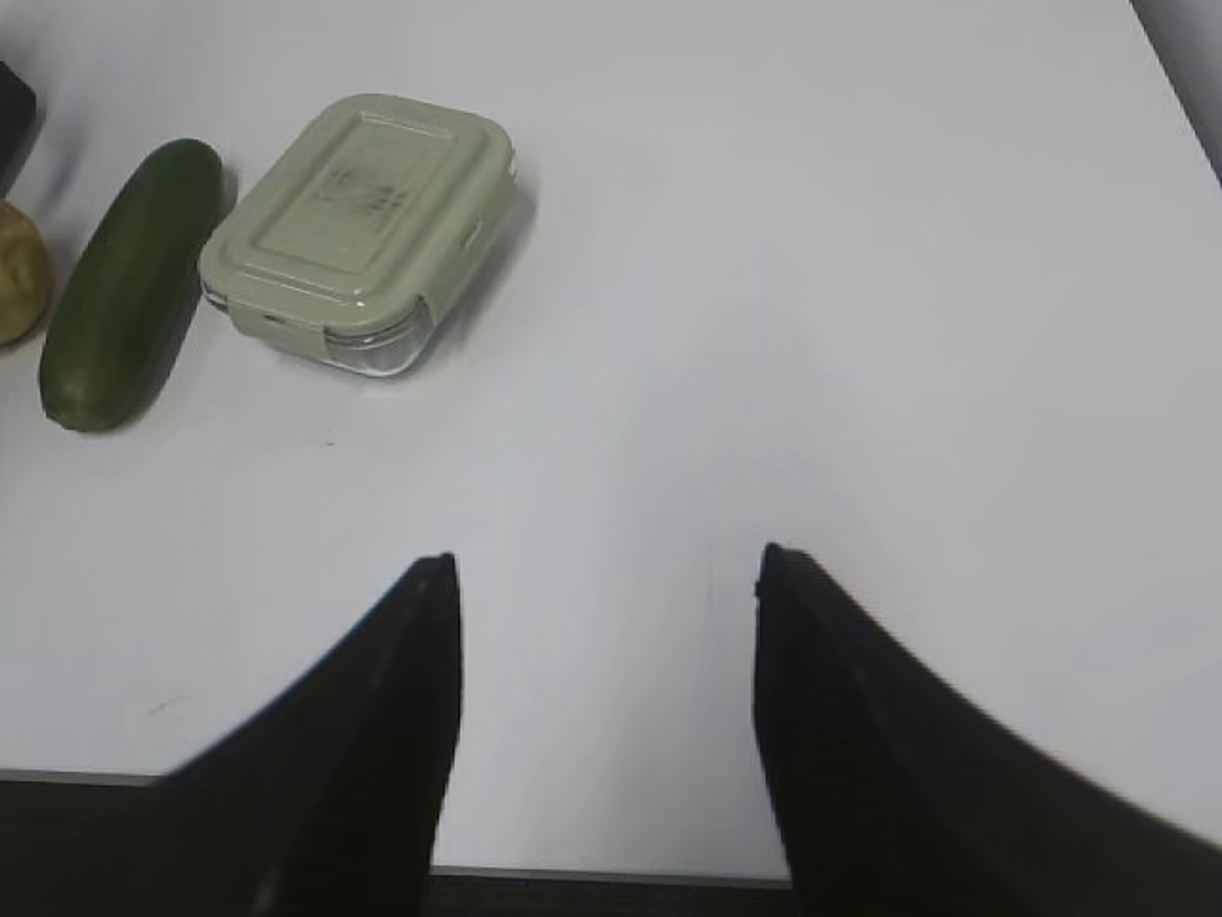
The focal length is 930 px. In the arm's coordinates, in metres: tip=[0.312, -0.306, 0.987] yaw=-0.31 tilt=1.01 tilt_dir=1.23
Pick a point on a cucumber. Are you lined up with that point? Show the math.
Cucumber: at (117, 329)
Spot straight below the gripper: (556, 879)
Error right in the picture ≈ -0.194 m
Error up in the picture ≈ 0.217 m
Picture right, in the arm's axes = (cos(yaw), sin(yaw)) = (cos(-0.31), sin(-0.31)) = (0.952, -0.305)
Picture up, in the arm's axes = (-sin(yaw), cos(yaw)) = (0.305, 0.952)
Move = error right * picture right + error up * picture up = -0.194 * (0.952, -0.305) + 0.217 * (0.305, 0.952) = (-0.119, 0.266) m
Goal = tip + move = (0.312, -0.306) + (-0.119, 0.266) = (0.193, -0.040) m
Length of the move = sqrt((-0.119)^2 + 0.266^2) = 0.291 m
Lined up (within 0.02 m)? 0.291 >= 0.02, so no
